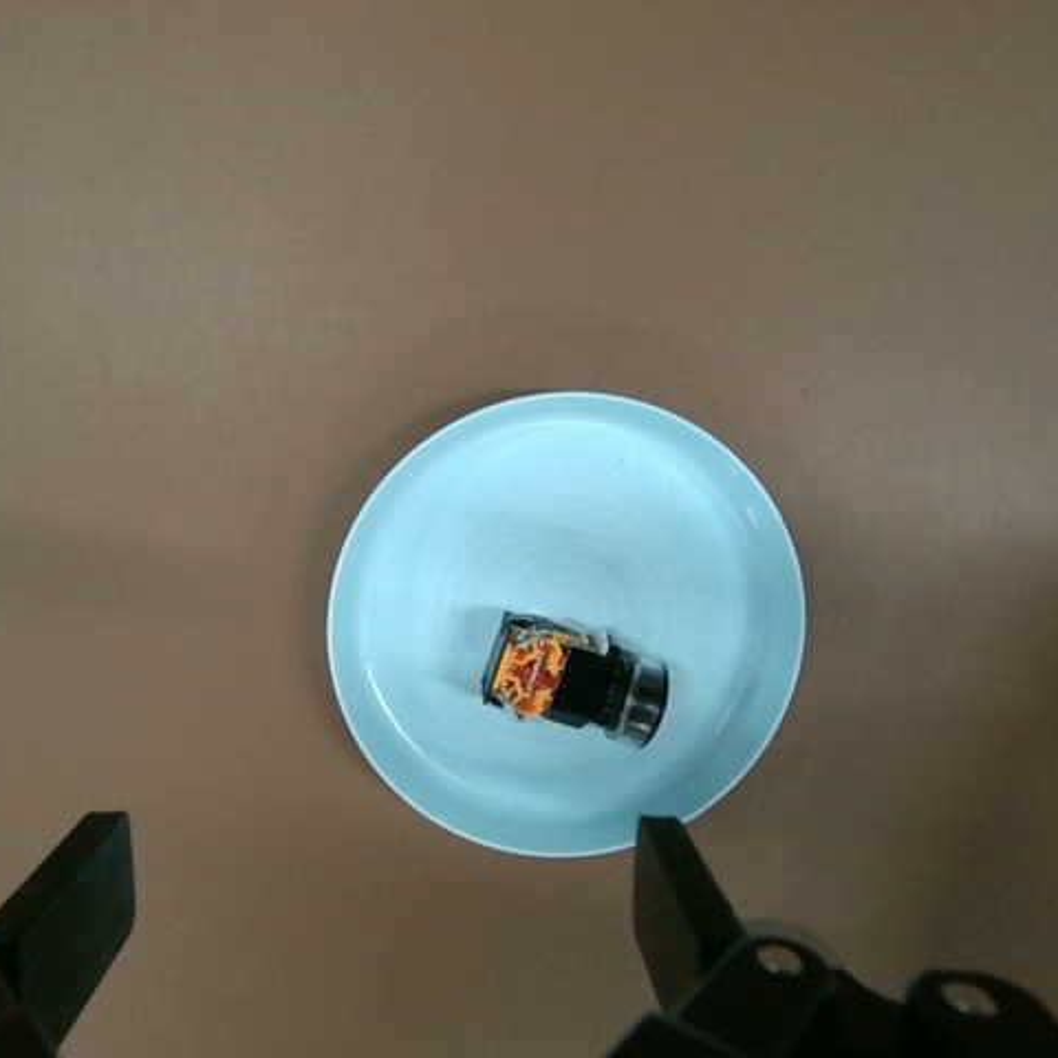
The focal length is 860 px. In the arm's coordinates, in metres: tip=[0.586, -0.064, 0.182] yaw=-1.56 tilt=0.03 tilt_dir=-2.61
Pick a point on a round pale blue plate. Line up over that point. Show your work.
Round pale blue plate: at (585, 508)
Spot straight below the gripper: (404, 641)
Error right in the image ≈ 0.073 m
Error up in the image ≈ 0.052 m
Image right, in the arm's axes = (cos(yaw), sin(yaw)) = (cos(-1.56), sin(-1.56)) = (0.011, -1.000)
Image up, in the arm's axes = (-sin(yaw), cos(yaw)) = (1.000, 0.011)
Move = error right × image right + error up × image up = 0.073 × (0.011, -1.000) + 0.052 × (1.000, 0.011) = (0.053, -0.072) m
Goal = tip + move = (0.586, -0.064) + (0.053, -0.072) = (0.639, -0.136) m
Length of the move = √(0.053² + (-0.072)²) = 0.089 m
Lined up to begin with (within 0.02 m)? 0.089 ≥ 0.02, so no
